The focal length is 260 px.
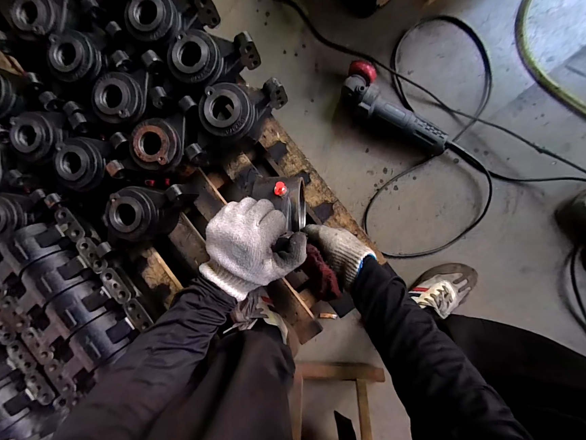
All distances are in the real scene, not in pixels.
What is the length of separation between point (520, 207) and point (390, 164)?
0.297 m

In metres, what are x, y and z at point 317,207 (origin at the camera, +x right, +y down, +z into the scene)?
(0.052, -0.027, 0.562)

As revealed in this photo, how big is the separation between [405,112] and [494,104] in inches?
8.15

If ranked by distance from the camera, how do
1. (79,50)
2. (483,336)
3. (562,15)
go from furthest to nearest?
1. (562,15)
2. (79,50)
3. (483,336)

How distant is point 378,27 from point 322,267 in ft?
2.005

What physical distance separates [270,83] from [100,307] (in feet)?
1.891

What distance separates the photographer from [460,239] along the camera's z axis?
0.618 m

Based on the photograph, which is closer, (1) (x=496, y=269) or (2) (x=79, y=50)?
(2) (x=79, y=50)

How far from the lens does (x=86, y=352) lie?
526 millimetres

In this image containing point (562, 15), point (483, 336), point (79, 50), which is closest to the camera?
point (483, 336)

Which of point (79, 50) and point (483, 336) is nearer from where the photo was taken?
point (483, 336)

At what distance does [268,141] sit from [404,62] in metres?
0.378

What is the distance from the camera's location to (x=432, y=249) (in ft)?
2.048

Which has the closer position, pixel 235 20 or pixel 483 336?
pixel 483 336

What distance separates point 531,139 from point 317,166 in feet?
1.548

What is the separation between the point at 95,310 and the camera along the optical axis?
0.544 m

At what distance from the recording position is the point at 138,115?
0.516 meters

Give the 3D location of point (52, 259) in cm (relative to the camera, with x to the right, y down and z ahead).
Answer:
(-51.4, 8.5, 55.6)

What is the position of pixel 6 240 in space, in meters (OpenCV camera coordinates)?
(-0.589, 0.043, 0.534)

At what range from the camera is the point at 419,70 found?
0.616 m

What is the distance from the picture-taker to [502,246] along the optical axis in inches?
23.67

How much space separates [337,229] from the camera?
0.419m

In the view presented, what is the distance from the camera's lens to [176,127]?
0.508m
